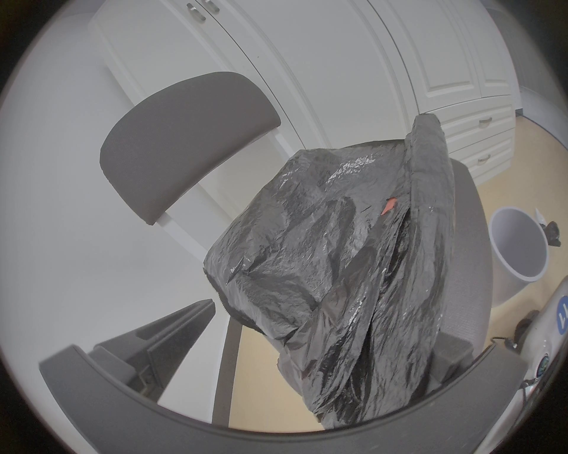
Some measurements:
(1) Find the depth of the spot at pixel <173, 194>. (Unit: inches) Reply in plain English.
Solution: Close to 8.7 inches.
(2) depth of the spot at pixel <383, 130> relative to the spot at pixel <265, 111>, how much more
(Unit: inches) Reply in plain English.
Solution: It's 2.4 inches farther away.
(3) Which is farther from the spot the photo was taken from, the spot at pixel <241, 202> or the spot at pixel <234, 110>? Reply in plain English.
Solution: The spot at pixel <241, 202>, by depth.
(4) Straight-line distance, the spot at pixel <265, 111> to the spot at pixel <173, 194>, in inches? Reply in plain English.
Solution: About 11.0 inches, straight-line.
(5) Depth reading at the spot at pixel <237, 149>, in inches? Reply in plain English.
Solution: Approximately 11.3 inches.
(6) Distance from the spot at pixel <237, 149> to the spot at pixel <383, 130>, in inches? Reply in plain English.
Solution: That's roughly 17.2 inches.
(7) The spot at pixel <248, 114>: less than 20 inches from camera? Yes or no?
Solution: Yes
